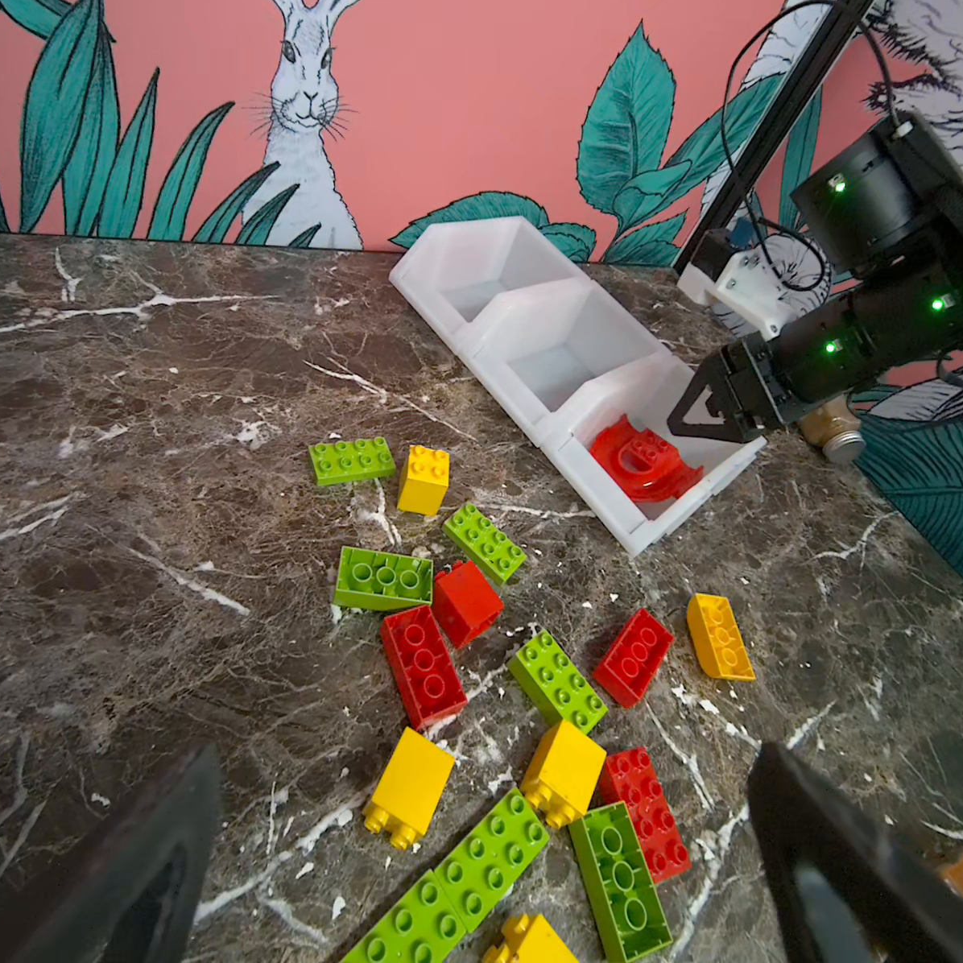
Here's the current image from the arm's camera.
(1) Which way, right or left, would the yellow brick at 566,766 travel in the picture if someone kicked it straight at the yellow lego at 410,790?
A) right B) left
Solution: B)
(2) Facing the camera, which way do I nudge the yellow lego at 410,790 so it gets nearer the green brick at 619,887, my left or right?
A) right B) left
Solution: B)
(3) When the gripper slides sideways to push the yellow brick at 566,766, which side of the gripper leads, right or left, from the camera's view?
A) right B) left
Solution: A)
